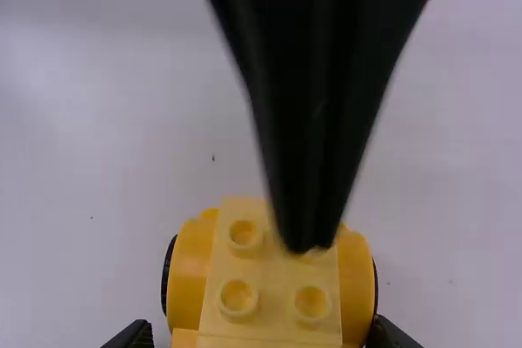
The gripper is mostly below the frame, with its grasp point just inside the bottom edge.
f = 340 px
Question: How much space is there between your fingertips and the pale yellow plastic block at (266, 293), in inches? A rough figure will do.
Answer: Roughly 1 in.

